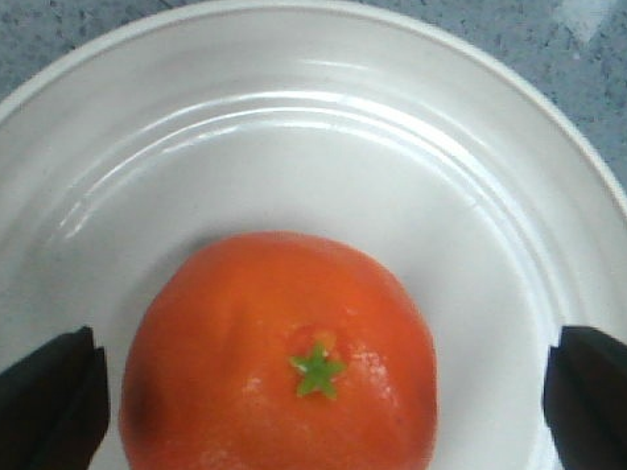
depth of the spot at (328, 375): 4.8 inches.
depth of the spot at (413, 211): 7.6 inches.
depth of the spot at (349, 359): 4.9 inches.
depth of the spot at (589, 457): 3.5 inches.
